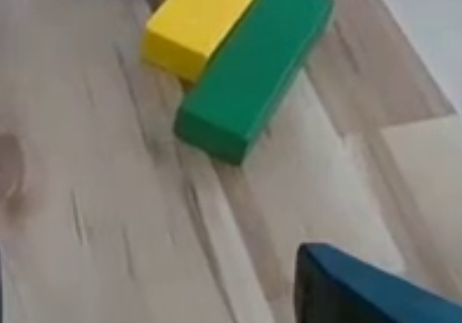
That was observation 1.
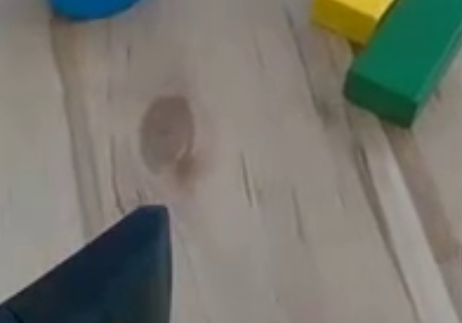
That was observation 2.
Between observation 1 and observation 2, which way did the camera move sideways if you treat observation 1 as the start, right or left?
Left.
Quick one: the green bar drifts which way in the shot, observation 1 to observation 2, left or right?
Right.
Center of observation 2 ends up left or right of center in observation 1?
Left.
